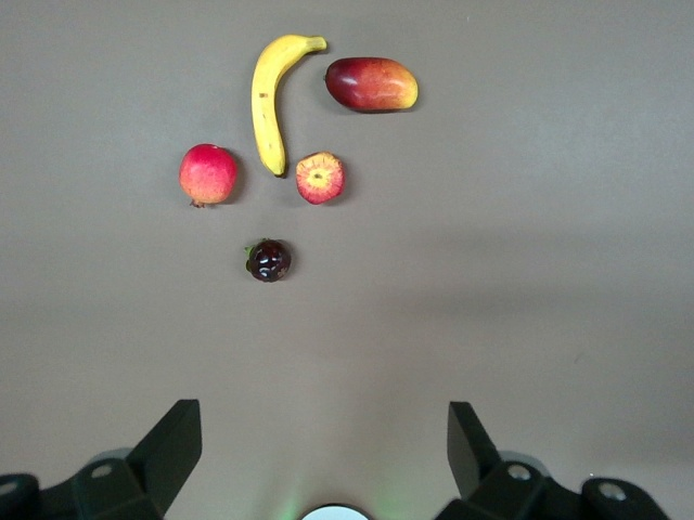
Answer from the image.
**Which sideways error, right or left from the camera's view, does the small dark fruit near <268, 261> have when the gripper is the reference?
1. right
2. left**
2.

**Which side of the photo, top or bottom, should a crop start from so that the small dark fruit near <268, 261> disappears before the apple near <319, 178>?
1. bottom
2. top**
1.

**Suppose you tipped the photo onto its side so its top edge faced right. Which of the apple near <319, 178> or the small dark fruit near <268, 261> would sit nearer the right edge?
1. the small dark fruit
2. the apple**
2.

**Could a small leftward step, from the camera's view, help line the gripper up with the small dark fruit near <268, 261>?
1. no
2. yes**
2.

